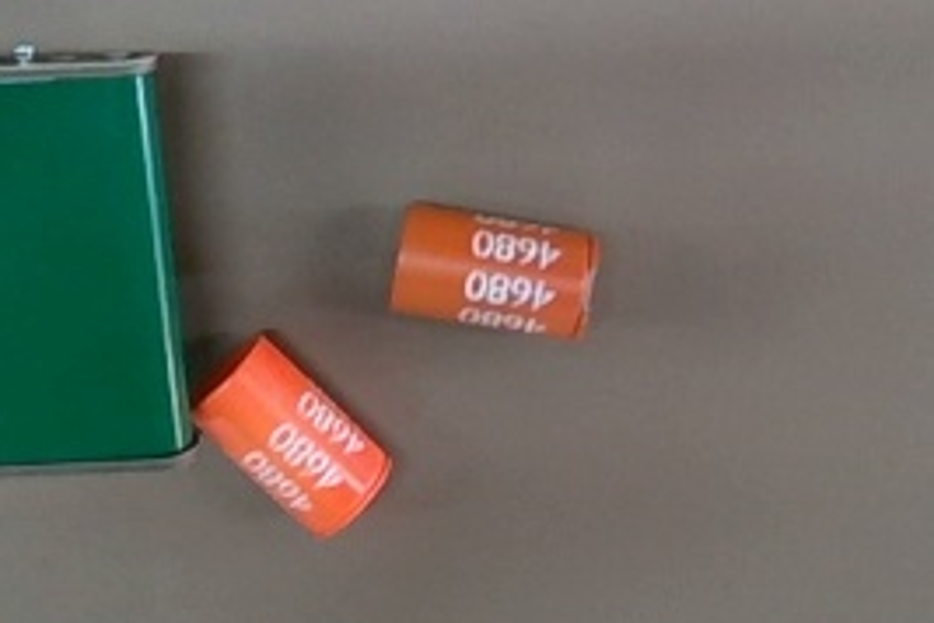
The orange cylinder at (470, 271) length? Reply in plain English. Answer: Around 7.8 cm long.
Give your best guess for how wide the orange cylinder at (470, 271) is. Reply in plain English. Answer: I'd put it at 4.5 cm.
